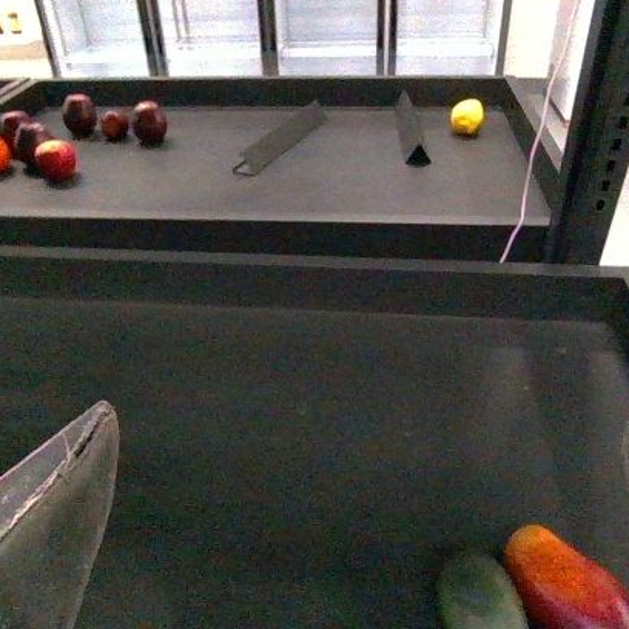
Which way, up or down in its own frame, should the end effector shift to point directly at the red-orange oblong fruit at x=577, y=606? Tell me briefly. Move down.
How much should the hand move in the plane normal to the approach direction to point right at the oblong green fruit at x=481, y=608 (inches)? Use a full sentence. The gripper should go 4.3 inches to the right and 13.8 inches down.
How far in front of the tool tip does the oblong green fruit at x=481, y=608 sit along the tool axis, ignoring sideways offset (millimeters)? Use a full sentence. The approach-axis offset between the TCP and the oblong green fruit at x=481, y=608 is 193 millimeters.
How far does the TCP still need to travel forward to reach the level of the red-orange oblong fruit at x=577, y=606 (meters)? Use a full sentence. Along the tool axis, the red-orange oblong fruit at x=577, y=606 sits beyond the tool tip by 0.192 meters.
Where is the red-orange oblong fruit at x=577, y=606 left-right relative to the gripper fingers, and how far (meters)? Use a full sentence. The off-center distance of the red-orange oblong fruit at x=577, y=606 from the gripper centerline is 0.178 meters to the right.
